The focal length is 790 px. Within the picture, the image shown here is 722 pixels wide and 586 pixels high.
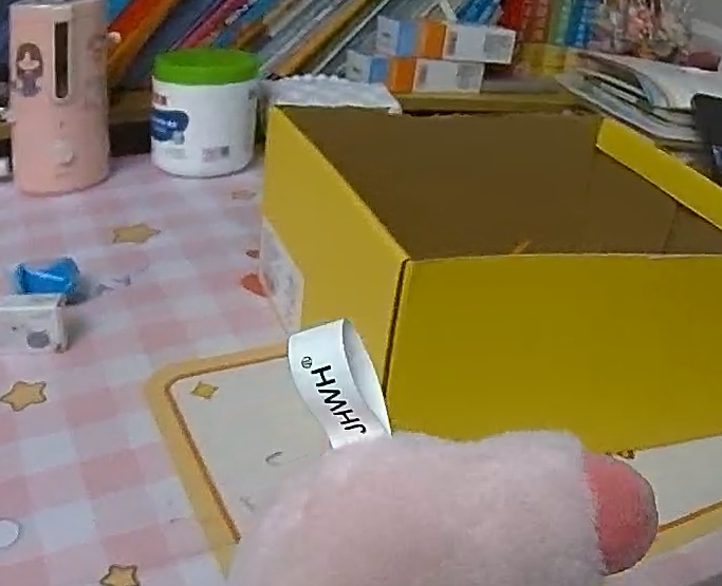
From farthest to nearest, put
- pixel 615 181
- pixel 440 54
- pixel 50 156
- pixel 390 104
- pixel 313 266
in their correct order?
pixel 440 54, pixel 390 104, pixel 50 156, pixel 615 181, pixel 313 266

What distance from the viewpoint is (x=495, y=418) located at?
33.7 centimetres

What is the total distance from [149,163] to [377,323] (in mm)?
449

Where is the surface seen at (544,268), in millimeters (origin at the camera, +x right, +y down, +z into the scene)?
(70, -11, 301)

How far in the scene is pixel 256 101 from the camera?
26.33 inches

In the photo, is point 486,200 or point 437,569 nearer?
point 437,569

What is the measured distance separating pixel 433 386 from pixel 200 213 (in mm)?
332

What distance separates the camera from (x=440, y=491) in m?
0.10

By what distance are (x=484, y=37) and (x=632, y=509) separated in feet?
2.63

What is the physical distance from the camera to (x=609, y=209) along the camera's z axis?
0.53m

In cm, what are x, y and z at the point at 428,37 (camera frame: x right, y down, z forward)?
(6.5, -27.6, 81.4)

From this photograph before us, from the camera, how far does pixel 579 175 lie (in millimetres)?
542

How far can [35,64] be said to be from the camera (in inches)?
22.33

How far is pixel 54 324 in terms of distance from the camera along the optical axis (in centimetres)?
40.9

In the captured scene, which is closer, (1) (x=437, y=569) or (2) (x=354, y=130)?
(1) (x=437, y=569)

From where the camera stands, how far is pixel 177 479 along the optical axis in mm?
337

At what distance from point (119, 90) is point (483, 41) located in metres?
0.38
